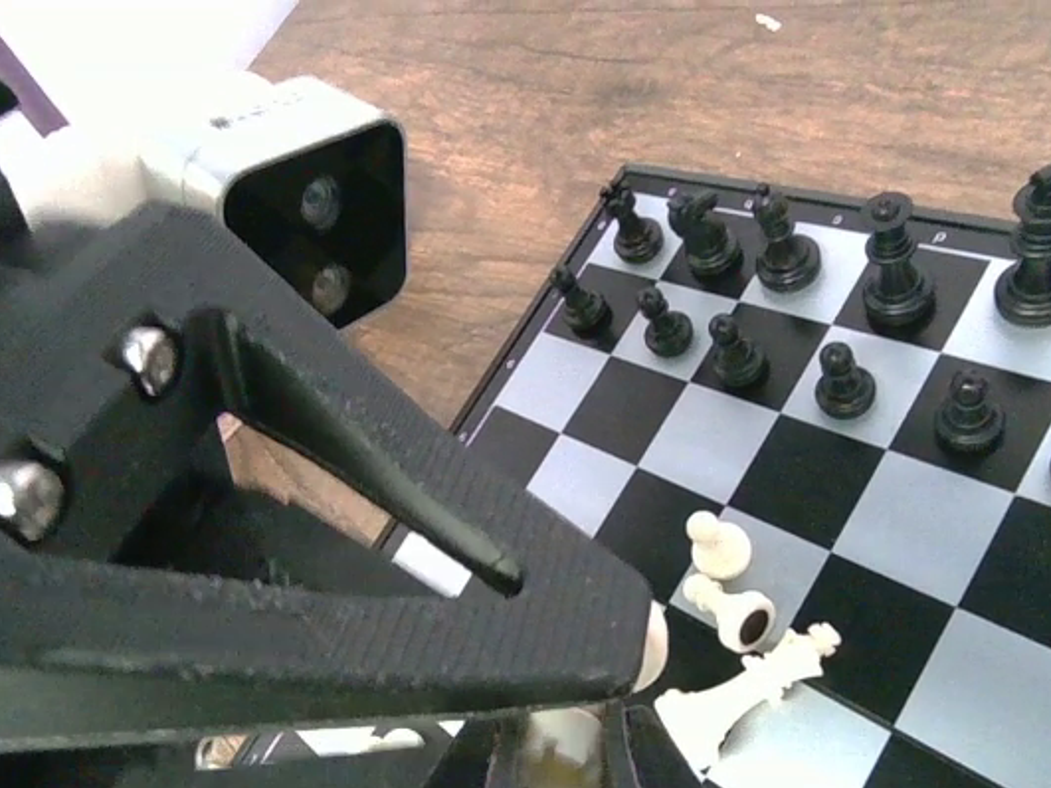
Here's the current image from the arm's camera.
The range from the camera to the white pawn at x=719, y=543 is 19.9 centimetres.
From where the picture was taken, the board at x=970, y=787 is about 16.4 centimetres away.
The real-world width of the white pawn at x=719, y=543 is close to 1.7 centimetres.
